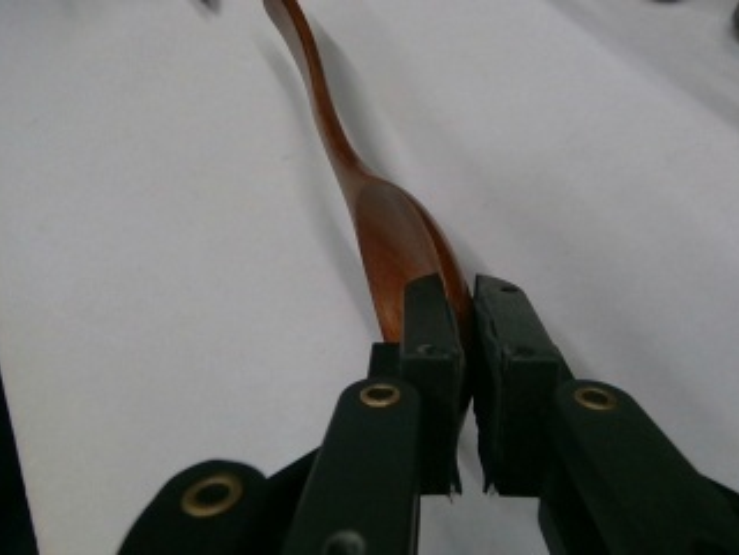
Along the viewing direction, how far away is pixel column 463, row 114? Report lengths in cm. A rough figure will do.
17cm
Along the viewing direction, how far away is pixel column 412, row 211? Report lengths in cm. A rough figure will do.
13cm
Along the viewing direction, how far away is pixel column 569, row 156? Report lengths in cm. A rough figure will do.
16cm
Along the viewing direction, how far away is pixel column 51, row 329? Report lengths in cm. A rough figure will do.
16cm
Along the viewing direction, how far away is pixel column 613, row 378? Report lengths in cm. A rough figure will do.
12cm
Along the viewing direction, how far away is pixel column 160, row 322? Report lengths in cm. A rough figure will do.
16cm
